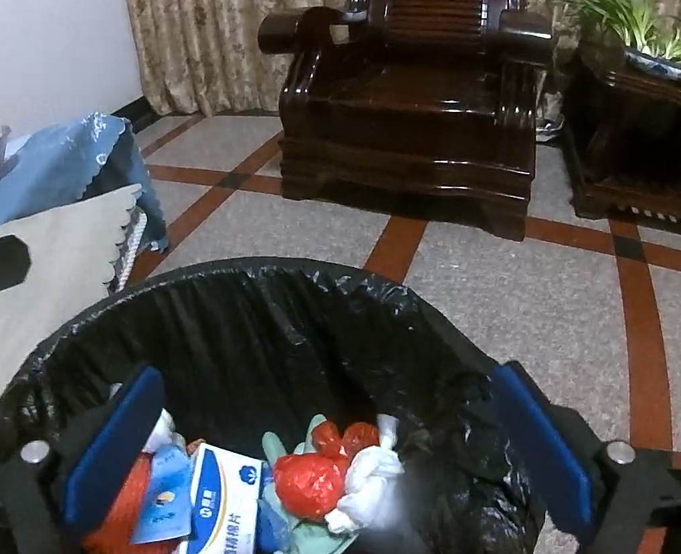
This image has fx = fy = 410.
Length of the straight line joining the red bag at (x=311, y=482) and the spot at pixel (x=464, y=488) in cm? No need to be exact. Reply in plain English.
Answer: The estimated distance from the spot at pixel (x=464, y=488) to the red bag at (x=311, y=482) is 11 cm.
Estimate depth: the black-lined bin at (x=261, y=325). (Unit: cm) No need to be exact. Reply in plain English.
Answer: The camera sees the black-lined bin at (x=261, y=325) at a depth of 31 cm.
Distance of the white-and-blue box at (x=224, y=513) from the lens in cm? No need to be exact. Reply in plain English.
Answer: The z-distance from the camera to the white-and-blue box at (x=224, y=513) is 26 cm.
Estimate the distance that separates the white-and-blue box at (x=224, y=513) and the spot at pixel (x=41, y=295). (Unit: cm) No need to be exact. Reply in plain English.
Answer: The vector from the white-and-blue box at (x=224, y=513) to the spot at pixel (x=41, y=295) has a length of 30 cm.
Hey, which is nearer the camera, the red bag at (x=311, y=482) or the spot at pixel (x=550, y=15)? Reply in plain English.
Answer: The red bag at (x=311, y=482) and the spot at pixel (x=550, y=15) differ in depth, and the closer of them is the red bag at (x=311, y=482).
